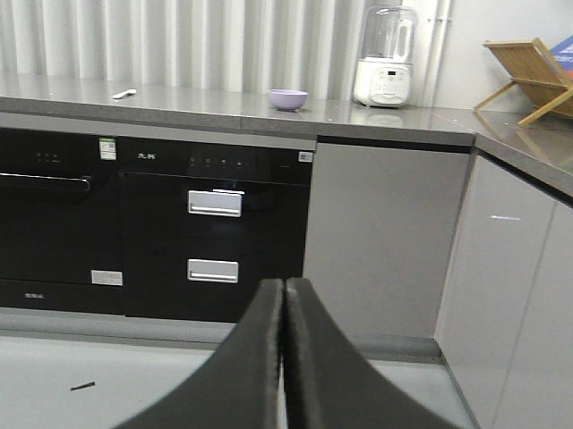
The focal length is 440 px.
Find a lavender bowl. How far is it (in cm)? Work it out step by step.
Location: (286, 99)
Endpoints: (269, 100), (305, 100)
Span in the image = 305 − 269 = 36 px
Real span ≈ 11.5 cm
Distance from the camera = focal length × real span ÷ span in the image = 440 × 11.5 ÷ 36 = 140.6 cm
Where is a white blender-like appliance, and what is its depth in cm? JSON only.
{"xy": [387, 58], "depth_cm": 170.3}
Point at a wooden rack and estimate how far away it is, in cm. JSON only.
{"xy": [528, 80], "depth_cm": 162.6}
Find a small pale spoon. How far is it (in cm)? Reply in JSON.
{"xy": [124, 94], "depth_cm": 145.3}
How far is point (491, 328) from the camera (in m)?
1.15
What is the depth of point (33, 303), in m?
1.51
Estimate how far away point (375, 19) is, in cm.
171.9
